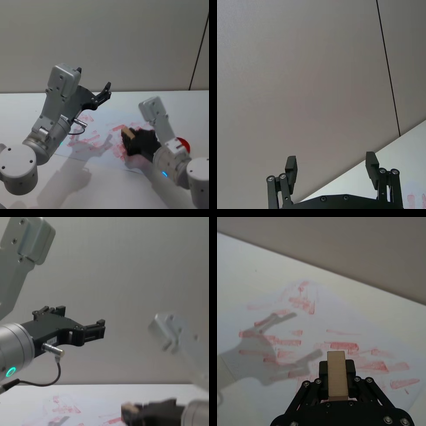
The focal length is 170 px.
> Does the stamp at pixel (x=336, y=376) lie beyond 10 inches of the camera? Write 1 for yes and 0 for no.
0
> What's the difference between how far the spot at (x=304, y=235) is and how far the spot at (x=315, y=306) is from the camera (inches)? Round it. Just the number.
3
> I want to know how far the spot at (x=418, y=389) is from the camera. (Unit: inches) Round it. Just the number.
9
